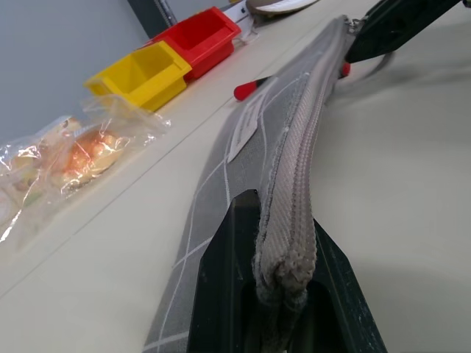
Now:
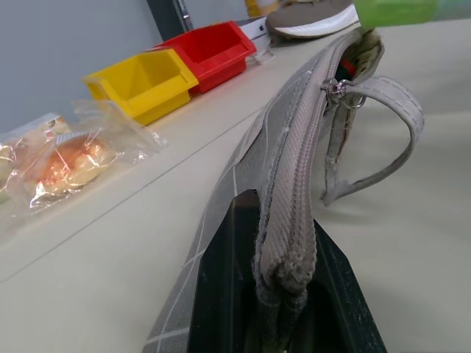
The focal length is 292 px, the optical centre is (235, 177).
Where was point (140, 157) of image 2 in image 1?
[150, 139]
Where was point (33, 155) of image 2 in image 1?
[55, 151]
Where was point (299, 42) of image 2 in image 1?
[280, 18]
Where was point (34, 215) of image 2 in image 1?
[65, 200]
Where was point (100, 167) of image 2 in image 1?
[116, 151]
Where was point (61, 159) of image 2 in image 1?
[81, 150]
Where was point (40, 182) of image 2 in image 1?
[66, 172]
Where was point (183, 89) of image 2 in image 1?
[179, 76]
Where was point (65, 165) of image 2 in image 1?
[85, 154]
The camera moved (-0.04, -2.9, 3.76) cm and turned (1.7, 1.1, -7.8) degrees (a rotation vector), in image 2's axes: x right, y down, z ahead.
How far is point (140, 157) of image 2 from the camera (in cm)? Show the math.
In image 1: (150, 139)
Lens distortion: small
With the camera's turn undone = (150, 139) rotated by (-1.7, -1.1, 7.8) degrees = (150, 136)
Parallax in y = 136 − 157 = -21 px
Pixels from centre = 136 − 177 = -41 px
Depth = (focal length × move down − pixels from centre × move ahead) ÷ parallax = (292 × (-2.9) − (-41) × 3.76) ÷ (-21) = (-846.8 − (-154.16)) ÷ (-21) = -692.64 ÷ (-21) = 33.0 cm
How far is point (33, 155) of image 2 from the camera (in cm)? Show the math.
In image 1: (55, 151)
Lens distortion: small
With the camera's turn undone = (55, 151) rotated by (-1.7, -1.1, 7.8) degrees = (53, 135)
Parallax in x = 53 − 33 = 20 px
Pixels from centre = 53 − 235 = -182 px
Depth = (focal length × move right − pixels from centre × move ahead) ÷ parallax = (292 × (-0.04) − (-182) × 3.76) ÷ 20 = (-11.68 − (-684.32)) ÷ 20 = 672.64 ÷ 20 = 33.6 cm
